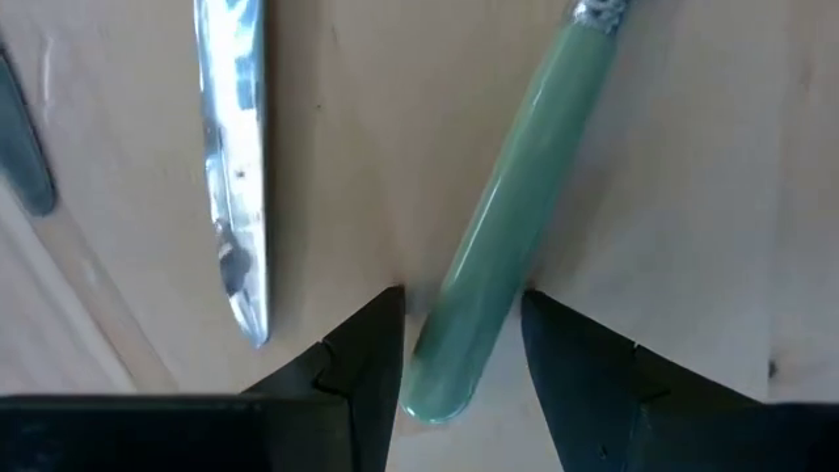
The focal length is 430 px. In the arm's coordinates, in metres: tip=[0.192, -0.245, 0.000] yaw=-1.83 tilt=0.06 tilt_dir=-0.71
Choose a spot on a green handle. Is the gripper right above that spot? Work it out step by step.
Green handle: at (492, 277)
Going straight down, the gripper lands at: (461, 313)
Error right in the image ≈ 0.006 m
Error up in the image ≈ 0.012 m
Image right, in the arm's axes = (cos(yaw), sin(yaw)) = (cos(-1.83), sin(-1.83)) = (-0.256, -0.967)
Image up, in the arm's axes = (-sin(yaw), cos(yaw)) = (0.967, -0.256)
Move = error right * image right + error up * image up = 0.006 * (-0.256, -0.967) + 0.012 * (0.967, -0.256) = (0.010, -0.009) m
Goal = tip + move = (0.192, -0.245) + (0.010, -0.009) = (0.202, -0.254) m
Distance to move = sqrt(0.010^2 + (-0.009)^2) = 0.013 m
Lined up (within 0.02 m)? 0.013 < 0.02, so yes
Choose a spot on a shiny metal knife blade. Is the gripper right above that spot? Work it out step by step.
Shiny metal knife blade: at (237, 185)
Going straight down, the gripper lands at: (461, 313)
Error right in the image ≈ -0.052 m
Error up in the image ≈ 0.034 m
Image right, in the arm's axes = (cos(yaw), sin(yaw)) = (cos(-1.83), sin(-1.83)) = (-0.256, -0.967)
Image up, in the arm's axes = (-sin(yaw), cos(yaw)) = (0.967, -0.256)
Move = error right * image right + error up * image up = -0.052 * (-0.256, -0.967) + 0.034 * (0.967, -0.256) = (0.046, 0.042) m
Goal = tip + move = (0.192, -0.245) + (0.046, 0.042) = (0.238, -0.203) m
Distance to move = sqrt(0.046^2 + 0.042^2) = 0.062 m
Lined up (within 0.02 m)? 0.062 >= 0.02, so no
